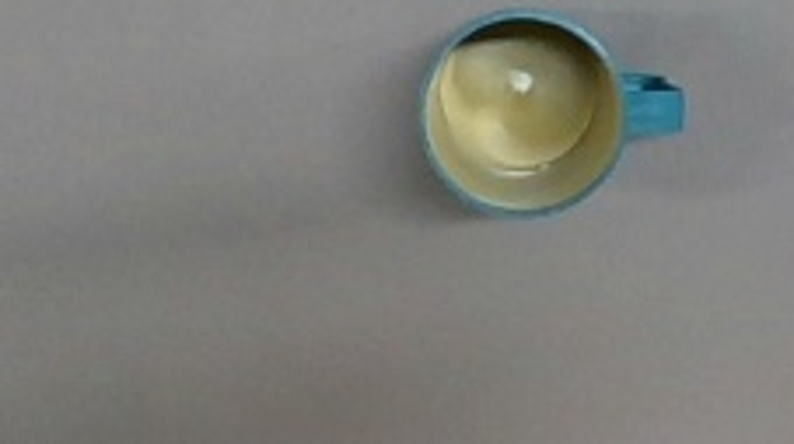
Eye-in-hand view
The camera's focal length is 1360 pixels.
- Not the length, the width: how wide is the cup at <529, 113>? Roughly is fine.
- approx. 9 cm
